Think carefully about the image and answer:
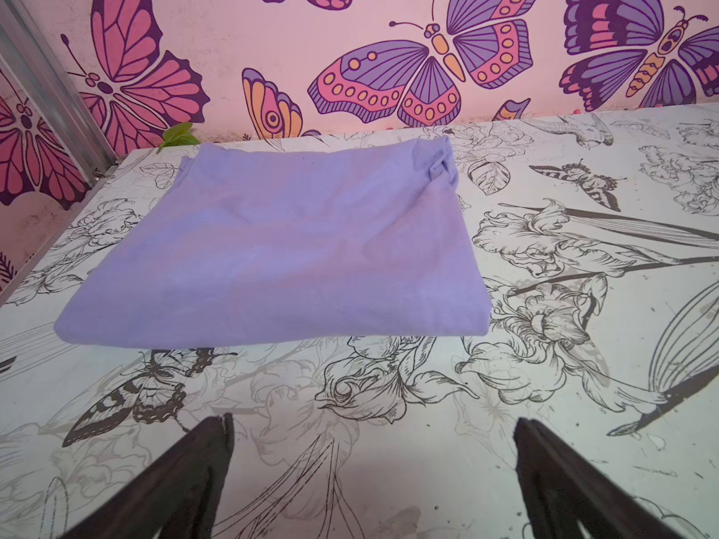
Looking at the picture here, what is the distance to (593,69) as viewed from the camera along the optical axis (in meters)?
0.400

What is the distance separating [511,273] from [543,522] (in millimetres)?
172

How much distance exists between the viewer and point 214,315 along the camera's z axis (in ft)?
0.635

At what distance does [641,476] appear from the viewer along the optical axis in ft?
0.468

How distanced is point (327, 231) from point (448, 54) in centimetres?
29.9

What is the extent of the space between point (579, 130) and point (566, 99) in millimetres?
79

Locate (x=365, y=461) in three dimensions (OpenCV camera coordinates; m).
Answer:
(0.003, 0.091, 0.156)

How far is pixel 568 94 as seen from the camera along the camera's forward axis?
418 millimetres

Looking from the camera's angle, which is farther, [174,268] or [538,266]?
[538,266]

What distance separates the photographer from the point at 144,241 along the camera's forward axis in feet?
0.755

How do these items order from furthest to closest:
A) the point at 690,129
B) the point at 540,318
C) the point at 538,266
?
the point at 690,129 > the point at 538,266 > the point at 540,318

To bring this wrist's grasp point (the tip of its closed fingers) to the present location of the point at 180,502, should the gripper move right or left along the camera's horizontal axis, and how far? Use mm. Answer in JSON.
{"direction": "left", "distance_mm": 46}

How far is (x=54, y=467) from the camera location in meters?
0.164

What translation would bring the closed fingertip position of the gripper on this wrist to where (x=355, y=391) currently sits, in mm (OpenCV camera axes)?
(-7, 18, 83)

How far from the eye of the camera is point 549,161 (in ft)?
1.096

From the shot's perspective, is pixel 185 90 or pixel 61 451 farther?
pixel 185 90

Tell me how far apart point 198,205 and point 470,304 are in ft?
0.759

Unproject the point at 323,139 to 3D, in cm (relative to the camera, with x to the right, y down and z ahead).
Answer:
(-4.7, -15.9, 39.4)

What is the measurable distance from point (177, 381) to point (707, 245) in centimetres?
41.1

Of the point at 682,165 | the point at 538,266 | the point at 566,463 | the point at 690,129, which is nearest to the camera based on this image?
the point at 566,463

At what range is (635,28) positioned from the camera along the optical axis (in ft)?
1.224

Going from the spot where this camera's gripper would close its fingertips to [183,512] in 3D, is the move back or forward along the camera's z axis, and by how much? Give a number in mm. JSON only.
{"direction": "back", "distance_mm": 21}

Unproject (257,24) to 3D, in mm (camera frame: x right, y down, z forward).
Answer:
(-116, -263, 349)

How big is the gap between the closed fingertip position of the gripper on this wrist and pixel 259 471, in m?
0.093

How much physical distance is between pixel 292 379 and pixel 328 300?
51mm

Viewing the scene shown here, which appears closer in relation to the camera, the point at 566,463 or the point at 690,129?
the point at 566,463

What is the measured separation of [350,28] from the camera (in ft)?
1.162
